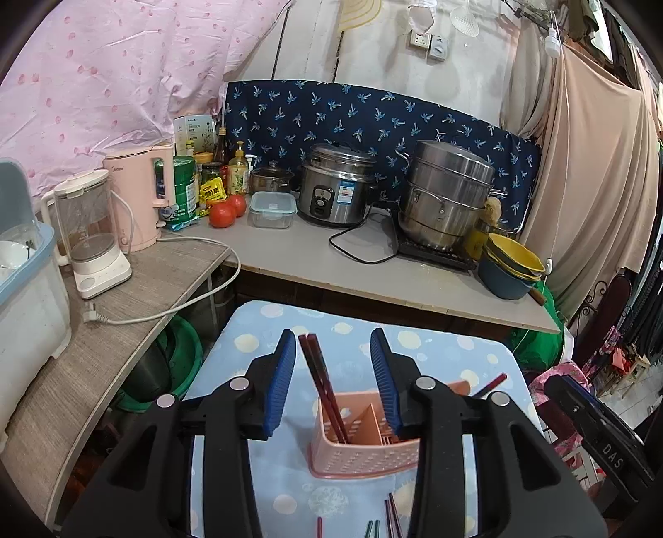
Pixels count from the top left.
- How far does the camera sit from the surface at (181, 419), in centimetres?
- 6.0 centimetres
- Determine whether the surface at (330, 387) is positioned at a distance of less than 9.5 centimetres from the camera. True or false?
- false
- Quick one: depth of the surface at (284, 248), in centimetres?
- 68.7 centimetres
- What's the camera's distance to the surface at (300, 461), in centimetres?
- 27.5 centimetres
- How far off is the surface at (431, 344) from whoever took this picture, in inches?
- 20.3 inches
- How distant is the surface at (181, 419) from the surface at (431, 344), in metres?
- 0.542 metres
